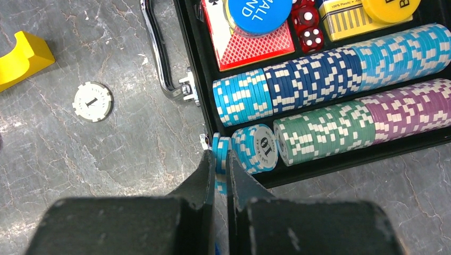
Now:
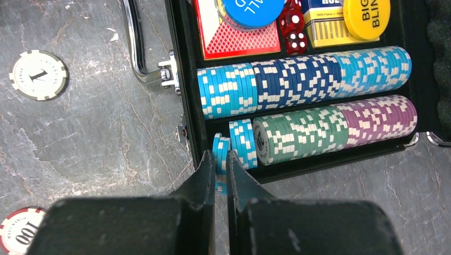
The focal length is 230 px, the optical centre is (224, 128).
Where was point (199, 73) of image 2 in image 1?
[214, 85]
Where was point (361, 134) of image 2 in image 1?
[391, 128]
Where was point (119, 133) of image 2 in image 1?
[156, 143]
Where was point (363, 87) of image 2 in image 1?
[392, 77]
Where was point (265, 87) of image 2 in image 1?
[277, 91]
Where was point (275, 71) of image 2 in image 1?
[287, 74]
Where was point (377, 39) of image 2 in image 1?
[410, 18]
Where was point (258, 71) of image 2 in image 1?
[269, 76]
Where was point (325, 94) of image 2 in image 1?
[346, 90]
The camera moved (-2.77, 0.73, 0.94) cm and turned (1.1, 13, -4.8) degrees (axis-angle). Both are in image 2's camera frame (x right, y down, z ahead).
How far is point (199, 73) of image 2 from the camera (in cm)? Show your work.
Same point in image 1: (214, 85)
Lens distortion: small
With the camera's turn undone = (214, 85) rotated by (-1.1, -13, 4.8) degrees = (164, 85)
Parallax in x = 164 - 199 = -35 px
Pixels from centre = 164 - 224 = -60 px
Depth = (focal length · move right - pixels from centre · move ahead) / parallax = (230 · (-2.77) - (-60) · 0.94) / (-35) = (-637.1 - (-56.4)) / (-35) = -580.7 / (-35) = 16.6 cm
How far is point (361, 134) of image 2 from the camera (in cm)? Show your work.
Same point in image 1: (391, 128)
Lens distortion: small
With the camera's turn undone = (391, 128) rotated by (-1.1, -13, 4.8) degrees = (321, 142)
Parallax in x = 321 - 361 = -40 px
Pixels from centre = 321 - 224 = 97 px
Depth = (focal length · move right - pixels from centre · move ahead) / parallax = (230 · (-2.77) - 97 · 0.94) / (-40) = (-637.1 - 91.18) / (-40) = -728.28 / (-40) = 18.2 cm
